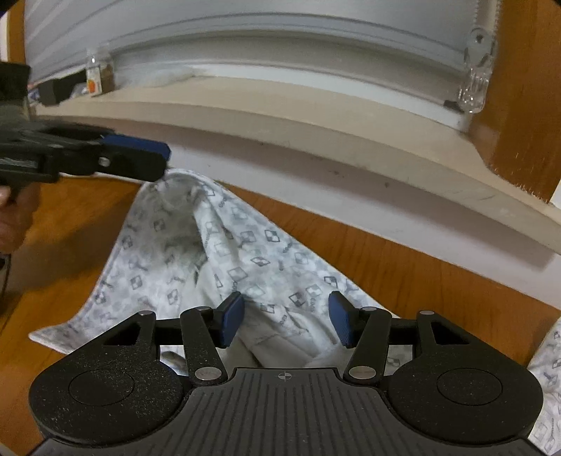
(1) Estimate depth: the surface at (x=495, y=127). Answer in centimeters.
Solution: 17
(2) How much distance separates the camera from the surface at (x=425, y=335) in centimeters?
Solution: 7
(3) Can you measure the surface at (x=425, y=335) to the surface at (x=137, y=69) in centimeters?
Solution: 52
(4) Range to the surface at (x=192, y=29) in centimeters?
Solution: 27
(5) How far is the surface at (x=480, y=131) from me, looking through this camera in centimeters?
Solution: 20
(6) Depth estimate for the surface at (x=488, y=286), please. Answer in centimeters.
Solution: 23
